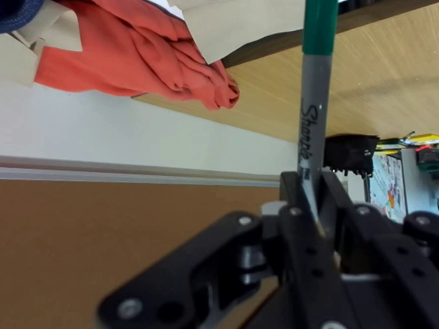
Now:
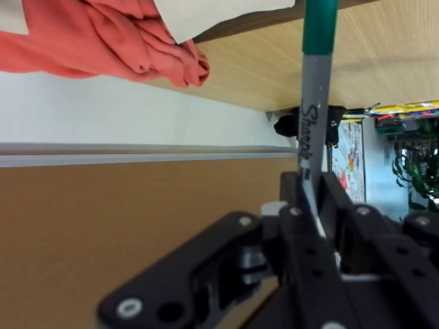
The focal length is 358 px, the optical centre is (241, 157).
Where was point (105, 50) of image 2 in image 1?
[144, 67]
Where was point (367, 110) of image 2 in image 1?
[402, 139]
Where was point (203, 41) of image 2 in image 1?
[232, 66]
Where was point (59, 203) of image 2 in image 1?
[100, 218]
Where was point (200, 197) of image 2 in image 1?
hidden
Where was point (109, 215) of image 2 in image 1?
[145, 233]
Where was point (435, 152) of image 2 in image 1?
out of view
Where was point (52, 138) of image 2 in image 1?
[97, 158]
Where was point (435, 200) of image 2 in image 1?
out of view
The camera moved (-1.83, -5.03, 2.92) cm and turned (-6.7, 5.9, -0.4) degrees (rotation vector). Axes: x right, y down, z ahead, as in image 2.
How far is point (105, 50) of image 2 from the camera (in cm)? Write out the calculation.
In image 1: (144, 67)
Lens distortion: small
Corrected for the turn = (144, 67) rotated by (6.7, -5.9, 0.4) degrees = (99, 16)
Shift in y = 16 − 50 = -34 px
Pixels from centre = 16 − 157 = -141 px
Depth = (focal length × move down − pixels from centre × move ahead) ÷ shift = (358 × (-5.03) − (-141) × 2.92) ÷ (-34) = (-1800.74 − (-411.72)) ÷ (-34) = -1389.02 ÷ (-34) = 40.9 cm
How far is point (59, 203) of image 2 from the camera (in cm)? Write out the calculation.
In image 1: (100, 218)
Lens distortion: small
Corrected for the turn = (100, 218) rotated by (6.7, -5.9, 0.4) degrees = (57, 176)
Shift in y = 176 − 203 = -27 px
Pixels from centre = 176 − 157 = 19 px
Depth = (focal length × move down − pixels from centre × move ahead) ÷ shift = (358 × (-5.03) − 19 × 2.92) ÷ (-27) = (-1800.74 − 55.48) ÷ (-27) = -1856.22 ÷ (-27) = 68.7 cm
